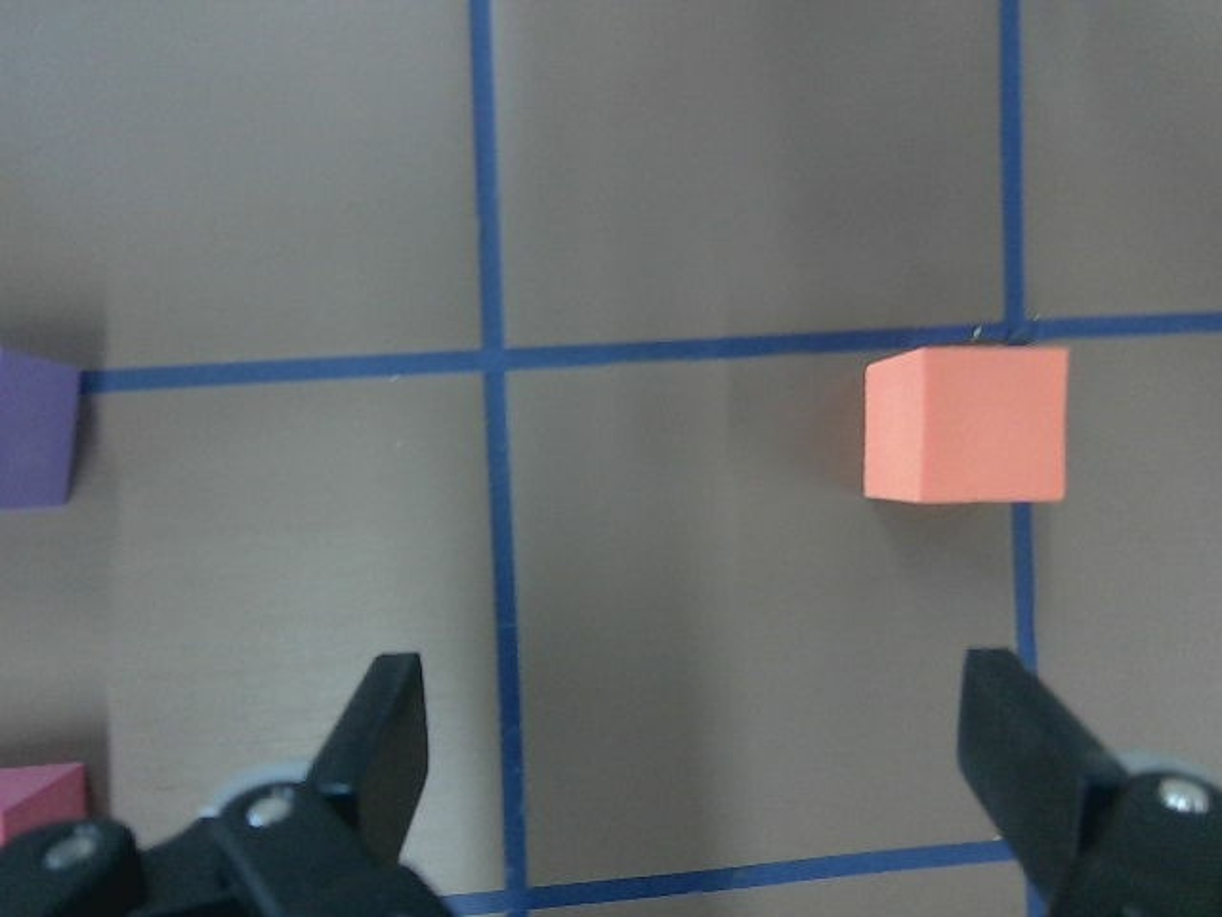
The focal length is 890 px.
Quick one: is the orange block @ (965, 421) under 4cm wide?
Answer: nope
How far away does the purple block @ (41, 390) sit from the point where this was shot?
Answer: 35.4cm
